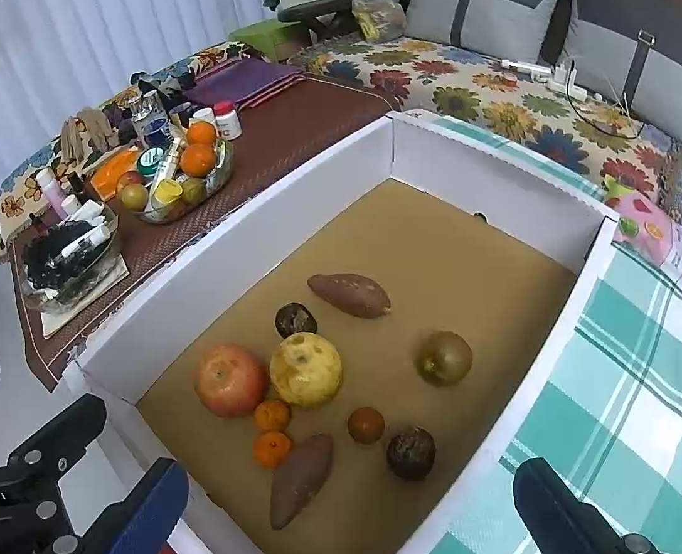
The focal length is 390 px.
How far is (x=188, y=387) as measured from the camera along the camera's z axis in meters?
0.362

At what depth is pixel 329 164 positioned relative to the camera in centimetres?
43.3

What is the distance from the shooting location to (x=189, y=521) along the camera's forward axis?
0.661 feet

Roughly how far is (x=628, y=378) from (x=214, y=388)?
1.373ft

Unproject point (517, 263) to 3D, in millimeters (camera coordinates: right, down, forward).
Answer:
(207, -22, 424)

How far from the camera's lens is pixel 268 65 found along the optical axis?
1096mm

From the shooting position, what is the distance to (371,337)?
380 millimetres

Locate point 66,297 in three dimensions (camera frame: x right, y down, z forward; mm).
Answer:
(-461, 12, 531)

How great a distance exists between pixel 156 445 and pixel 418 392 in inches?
9.73

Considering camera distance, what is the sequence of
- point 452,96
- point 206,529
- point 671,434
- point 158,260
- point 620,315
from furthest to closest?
point 452,96, point 158,260, point 620,315, point 671,434, point 206,529

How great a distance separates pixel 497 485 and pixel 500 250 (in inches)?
10.68

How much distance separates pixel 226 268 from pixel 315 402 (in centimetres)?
16.7

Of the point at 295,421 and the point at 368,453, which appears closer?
the point at 368,453

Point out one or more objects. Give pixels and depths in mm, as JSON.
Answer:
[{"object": "sweet potato", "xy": [300, 479], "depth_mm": 265}, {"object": "green-brown fruit", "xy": [444, 357], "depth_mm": 314}, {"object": "yellow pear-like fruit", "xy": [307, 370], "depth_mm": 308}, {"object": "red apple", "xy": [230, 379], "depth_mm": 309}, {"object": "low brown table", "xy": [293, 130], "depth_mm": 832}, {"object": "flower-print couch", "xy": [500, 86], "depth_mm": 942}]

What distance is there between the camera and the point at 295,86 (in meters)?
1.006

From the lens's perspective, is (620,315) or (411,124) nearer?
(620,315)

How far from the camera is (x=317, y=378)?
1.008 feet

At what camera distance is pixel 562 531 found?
6.8 cm
